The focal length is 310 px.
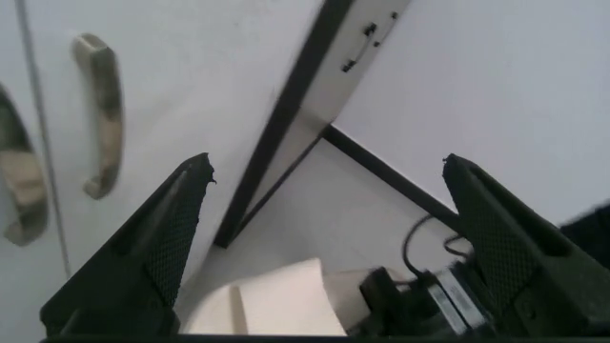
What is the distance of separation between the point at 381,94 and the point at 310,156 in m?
0.357

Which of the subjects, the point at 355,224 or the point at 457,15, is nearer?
the point at 457,15

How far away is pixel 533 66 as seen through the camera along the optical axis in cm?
89.1

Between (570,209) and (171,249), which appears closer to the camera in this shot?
(171,249)

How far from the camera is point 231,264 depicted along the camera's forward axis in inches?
32.54

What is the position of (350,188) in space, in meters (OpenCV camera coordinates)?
(0.197, 0.049, 1.250)

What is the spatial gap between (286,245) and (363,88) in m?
0.628

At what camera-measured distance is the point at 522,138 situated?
3.290 ft

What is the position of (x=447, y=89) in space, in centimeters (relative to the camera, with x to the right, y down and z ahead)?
(48.4, -28.8, 101.6)

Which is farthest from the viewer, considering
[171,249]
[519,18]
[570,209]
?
[570,209]

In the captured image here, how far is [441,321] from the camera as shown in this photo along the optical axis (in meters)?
0.244

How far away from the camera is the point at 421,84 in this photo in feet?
3.417

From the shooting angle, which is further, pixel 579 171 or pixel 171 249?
pixel 579 171

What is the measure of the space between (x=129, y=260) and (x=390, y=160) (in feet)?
4.041

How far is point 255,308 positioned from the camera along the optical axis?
0.232 metres

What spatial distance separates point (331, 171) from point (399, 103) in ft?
1.209

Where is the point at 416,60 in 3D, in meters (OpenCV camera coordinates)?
(0.377, -0.380, 1.009)

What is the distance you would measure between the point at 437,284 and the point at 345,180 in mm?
1014

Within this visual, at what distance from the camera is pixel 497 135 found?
1.028 m

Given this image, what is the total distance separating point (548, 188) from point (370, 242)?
639 millimetres

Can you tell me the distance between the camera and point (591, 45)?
82.2 cm

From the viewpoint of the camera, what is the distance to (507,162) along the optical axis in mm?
1058

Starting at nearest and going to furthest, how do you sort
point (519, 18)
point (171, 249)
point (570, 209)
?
point (171, 249)
point (519, 18)
point (570, 209)
